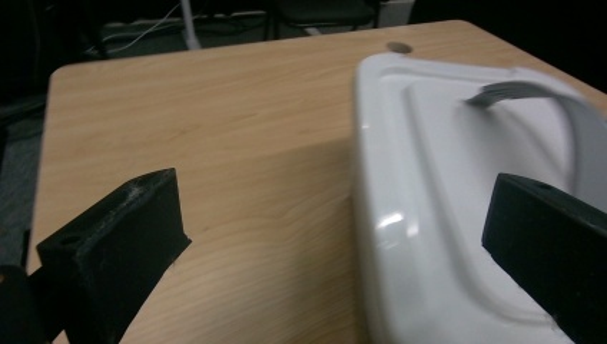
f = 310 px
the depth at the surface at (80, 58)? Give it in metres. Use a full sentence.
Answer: The distance between the lens and the surface at (80, 58) is 1.475 metres.
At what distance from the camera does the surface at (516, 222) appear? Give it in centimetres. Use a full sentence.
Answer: The z-distance from the camera to the surface at (516, 222) is 7.8 centimetres.
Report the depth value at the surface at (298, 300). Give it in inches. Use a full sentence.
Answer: From the viewpoint of this photo, the surface at (298, 300) is 9.6 inches away.
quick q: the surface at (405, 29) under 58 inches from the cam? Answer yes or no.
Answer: yes
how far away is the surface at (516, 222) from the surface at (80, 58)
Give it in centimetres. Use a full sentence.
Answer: The distance separating the surface at (80, 58) and the surface at (516, 222) is roughly 187.6 centimetres.
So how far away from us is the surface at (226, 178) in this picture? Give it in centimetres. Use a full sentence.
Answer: Along the camera's viewing axis, the surface at (226, 178) is 32.3 centimetres out.
